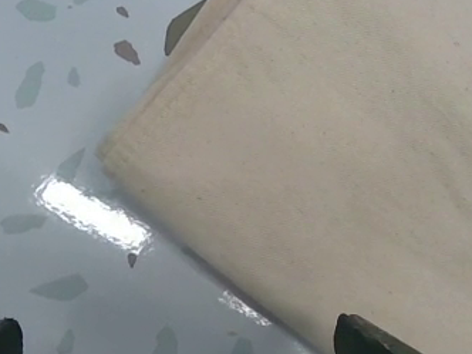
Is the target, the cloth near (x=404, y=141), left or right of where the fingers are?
Easy: right.
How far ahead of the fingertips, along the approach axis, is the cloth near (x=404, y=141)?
The cloth near (x=404, y=141) is 2.3 in ahead.
